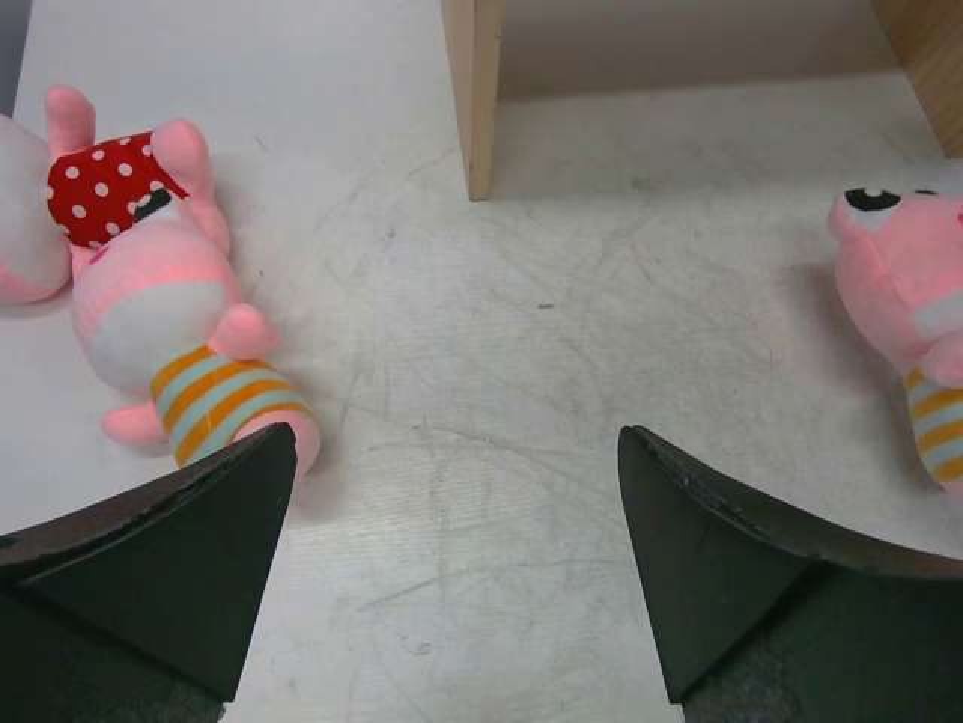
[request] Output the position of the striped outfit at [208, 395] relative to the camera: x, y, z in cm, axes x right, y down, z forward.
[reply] (-14.2, 1.4, 30.9)
